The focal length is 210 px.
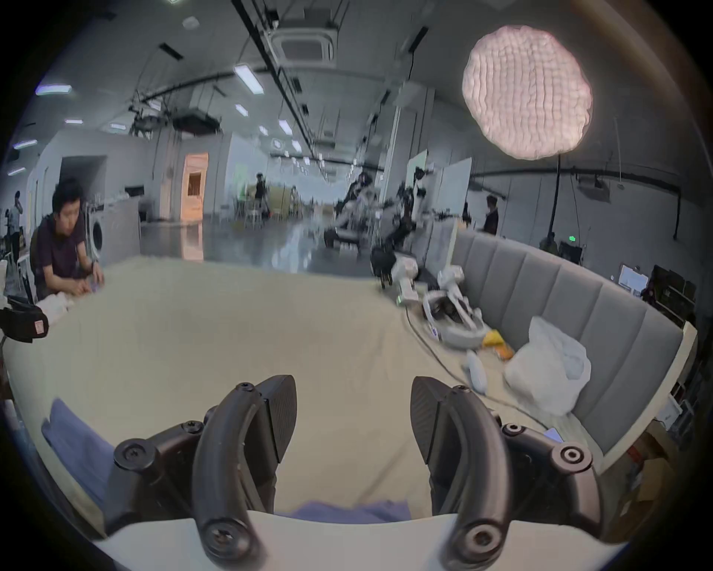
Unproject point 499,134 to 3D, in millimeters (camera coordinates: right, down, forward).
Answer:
(847, -899, 848)

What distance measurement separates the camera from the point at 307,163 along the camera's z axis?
20.581 ft

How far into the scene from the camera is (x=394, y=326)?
0.680 meters

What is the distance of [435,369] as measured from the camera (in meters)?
0.500

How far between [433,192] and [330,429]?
12.486ft

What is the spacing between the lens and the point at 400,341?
606mm

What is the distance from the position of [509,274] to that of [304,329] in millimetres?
747

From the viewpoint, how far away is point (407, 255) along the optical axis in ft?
9.074

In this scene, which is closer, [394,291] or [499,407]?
[499,407]

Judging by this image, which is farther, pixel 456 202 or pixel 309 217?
pixel 309 217

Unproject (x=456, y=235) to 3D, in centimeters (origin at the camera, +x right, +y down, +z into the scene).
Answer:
(54.4, -27.7, 104.8)

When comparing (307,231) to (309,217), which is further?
(309,217)

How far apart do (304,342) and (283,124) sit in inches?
303.57

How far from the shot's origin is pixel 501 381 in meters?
0.461

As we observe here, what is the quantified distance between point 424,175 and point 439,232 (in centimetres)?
94.5

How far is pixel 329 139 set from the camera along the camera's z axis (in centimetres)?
626.5

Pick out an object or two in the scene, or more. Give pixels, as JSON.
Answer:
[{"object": "white bag", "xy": [547, 371]}, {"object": "shirt", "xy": [74, 437]}]

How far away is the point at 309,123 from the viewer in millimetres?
5863
